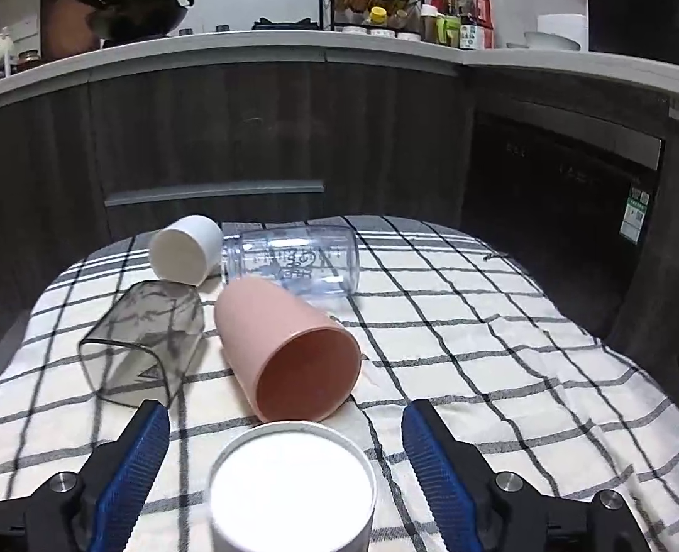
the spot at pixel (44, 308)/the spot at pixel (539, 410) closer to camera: The spot at pixel (539, 410).
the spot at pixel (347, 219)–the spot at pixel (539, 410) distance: 40.7 centimeters.
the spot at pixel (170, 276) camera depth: 37.7 centimeters.
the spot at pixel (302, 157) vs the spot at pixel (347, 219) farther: The spot at pixel (302, 157).
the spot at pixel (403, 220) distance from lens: 60.5 centimeters.
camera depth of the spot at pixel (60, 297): 35.0 centimeters.
